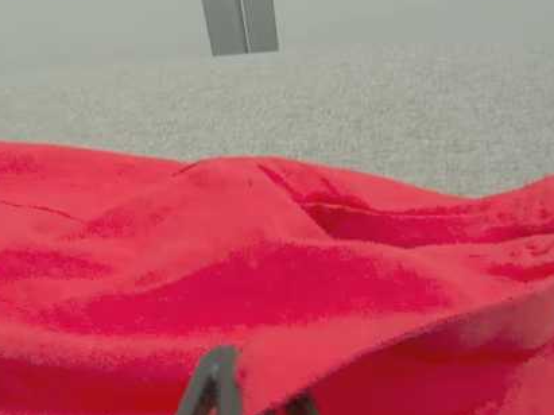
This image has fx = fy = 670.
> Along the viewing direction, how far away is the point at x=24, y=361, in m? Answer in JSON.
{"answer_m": 0.15}
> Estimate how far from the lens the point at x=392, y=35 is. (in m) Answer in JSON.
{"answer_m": 0.69}
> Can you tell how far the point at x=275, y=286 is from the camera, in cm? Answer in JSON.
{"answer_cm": 16}
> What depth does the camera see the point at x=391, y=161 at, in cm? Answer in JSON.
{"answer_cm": 26}
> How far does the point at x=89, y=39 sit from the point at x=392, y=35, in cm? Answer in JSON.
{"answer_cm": 32}
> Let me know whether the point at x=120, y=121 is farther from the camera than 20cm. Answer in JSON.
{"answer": true}
